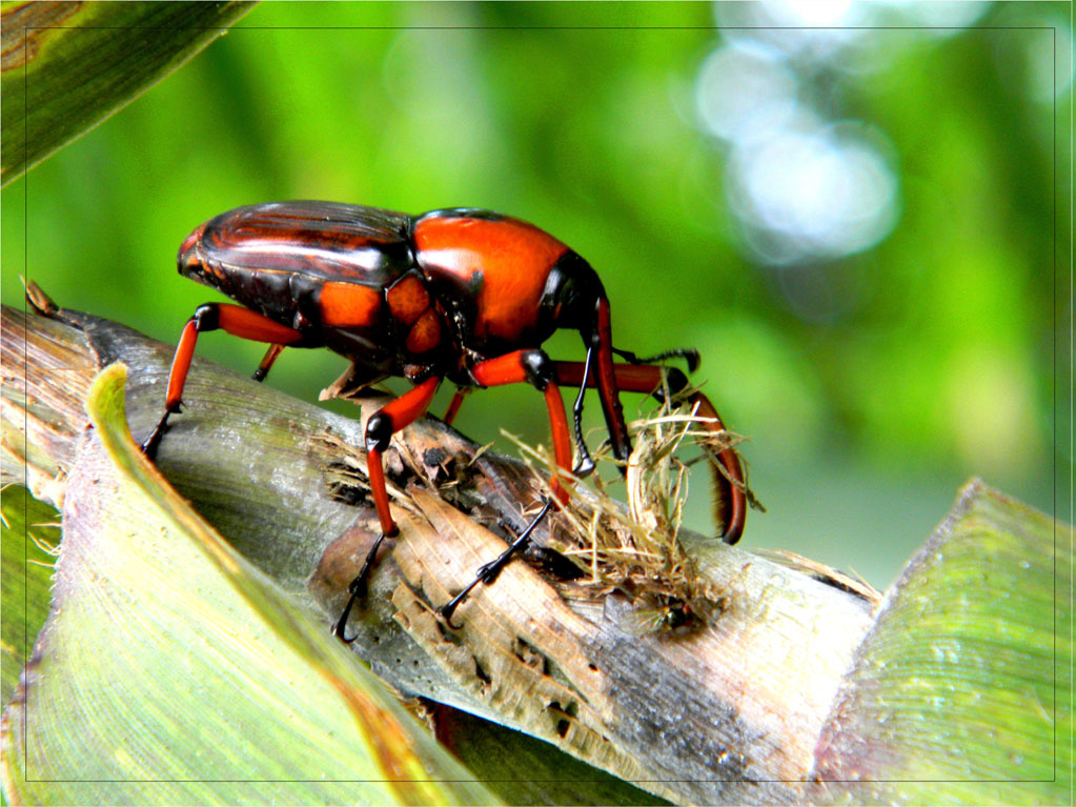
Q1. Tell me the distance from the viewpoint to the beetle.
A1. It's about 6.8 cm away.

